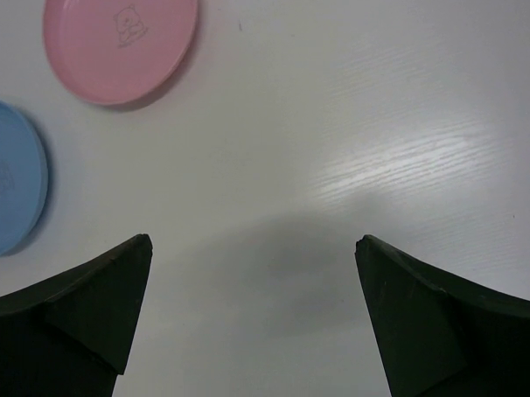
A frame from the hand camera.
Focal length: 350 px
Operator: Would the gripper still be short of the blue plate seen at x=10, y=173 after advancing 10 cm in the direction it points? Answer yes or no.
Robot: yes
Operator: The blue plate sits on which side of the fingers, left or right?
Robot: The blue plate? left.
